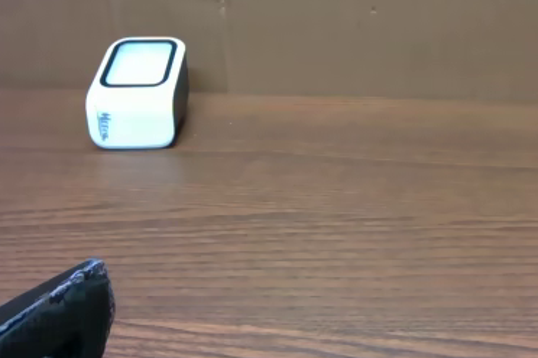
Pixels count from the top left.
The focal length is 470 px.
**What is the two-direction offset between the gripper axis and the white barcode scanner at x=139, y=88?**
0.208 m to the left and 0.107 m down

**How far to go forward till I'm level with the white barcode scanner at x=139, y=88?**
about 0.384 m

